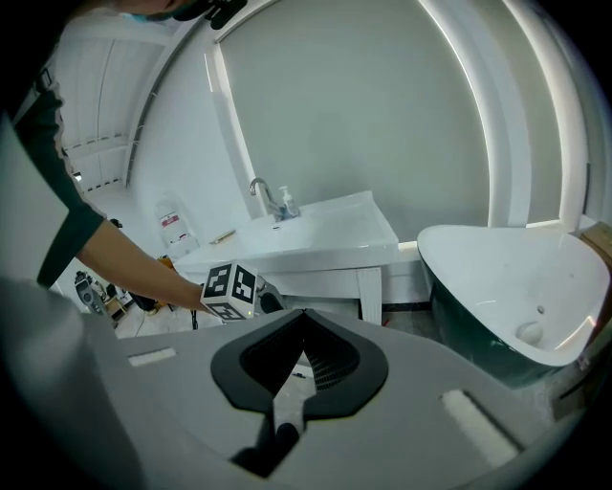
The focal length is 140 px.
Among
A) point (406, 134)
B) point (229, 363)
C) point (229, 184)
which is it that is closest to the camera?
point (229, 363)

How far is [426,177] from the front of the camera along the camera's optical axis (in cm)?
63.0

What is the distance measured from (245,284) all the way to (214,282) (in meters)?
0.050

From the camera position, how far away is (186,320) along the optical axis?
4.278 feet

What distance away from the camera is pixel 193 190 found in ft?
3.540

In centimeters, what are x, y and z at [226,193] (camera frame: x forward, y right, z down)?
(94.7, -58.3, -34.2)

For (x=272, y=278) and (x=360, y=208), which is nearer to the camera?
(x=272, y=278)

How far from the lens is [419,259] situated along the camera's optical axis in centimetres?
68.4

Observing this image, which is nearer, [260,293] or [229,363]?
[229,363]

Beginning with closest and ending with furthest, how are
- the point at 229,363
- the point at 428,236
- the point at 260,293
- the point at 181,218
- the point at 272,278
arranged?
the point at 229,363
the point at 260,293
the point at 272,278
the point at 428,236
the point at 181,218

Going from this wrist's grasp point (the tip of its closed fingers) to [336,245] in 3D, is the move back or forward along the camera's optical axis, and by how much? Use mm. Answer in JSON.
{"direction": "forward", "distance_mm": 200}

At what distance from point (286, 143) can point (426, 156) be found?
0.824 meters

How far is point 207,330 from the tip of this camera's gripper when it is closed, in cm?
6.5

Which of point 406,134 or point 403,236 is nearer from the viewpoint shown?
point 406,134

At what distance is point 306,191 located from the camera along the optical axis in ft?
3.011

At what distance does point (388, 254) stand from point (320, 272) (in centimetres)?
15.7

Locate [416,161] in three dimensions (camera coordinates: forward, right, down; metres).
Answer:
(0.618, 0.596, -0.433)

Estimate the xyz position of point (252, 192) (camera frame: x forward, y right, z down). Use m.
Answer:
(0.650, -0.256, -0.229)

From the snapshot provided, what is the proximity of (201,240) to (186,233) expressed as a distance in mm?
227

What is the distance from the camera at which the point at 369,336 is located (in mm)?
60

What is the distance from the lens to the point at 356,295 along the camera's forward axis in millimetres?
338

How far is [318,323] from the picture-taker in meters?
0.078

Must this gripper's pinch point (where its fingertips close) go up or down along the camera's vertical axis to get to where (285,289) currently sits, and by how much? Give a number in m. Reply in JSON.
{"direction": "down", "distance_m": 0.090}

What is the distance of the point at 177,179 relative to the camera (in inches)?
43.75

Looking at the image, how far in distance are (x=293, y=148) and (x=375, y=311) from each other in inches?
37.01

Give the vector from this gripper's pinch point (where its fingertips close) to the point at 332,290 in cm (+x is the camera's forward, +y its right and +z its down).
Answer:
(24.7, 7.2, 7.3)

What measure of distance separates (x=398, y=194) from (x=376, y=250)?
664mm
